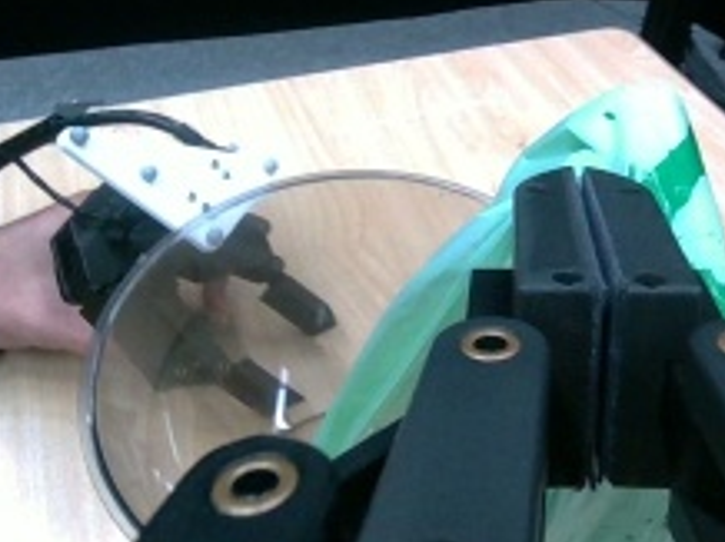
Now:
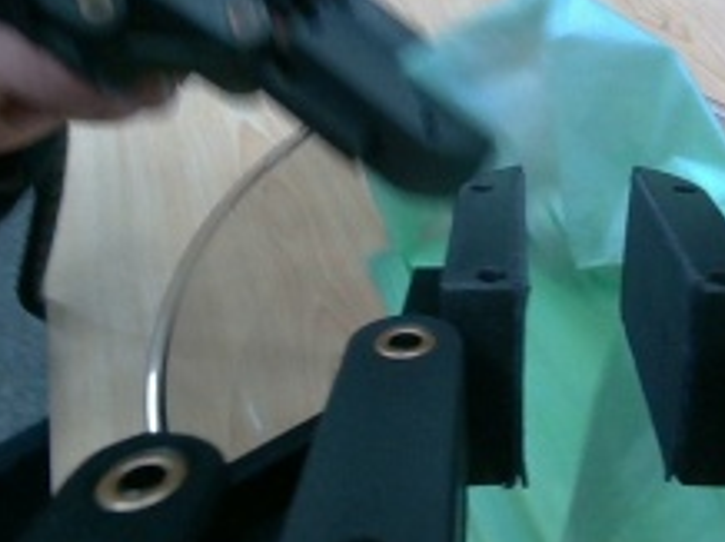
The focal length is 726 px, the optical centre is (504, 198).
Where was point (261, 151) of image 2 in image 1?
hidden
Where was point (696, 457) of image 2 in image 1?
on the gripper
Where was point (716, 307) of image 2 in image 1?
on the gripper
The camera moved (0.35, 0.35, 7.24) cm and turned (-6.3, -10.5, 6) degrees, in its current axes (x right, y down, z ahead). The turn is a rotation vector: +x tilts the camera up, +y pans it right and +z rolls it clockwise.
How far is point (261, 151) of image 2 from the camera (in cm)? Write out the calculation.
Match in image 1: hidden, so can't triangulate
Estimated depth ≈ 43.4 cm
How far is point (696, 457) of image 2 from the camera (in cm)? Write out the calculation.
Match in image 1: it moves with the camera, so can't triangulate
Estimated depth ≈ 7.6 cm
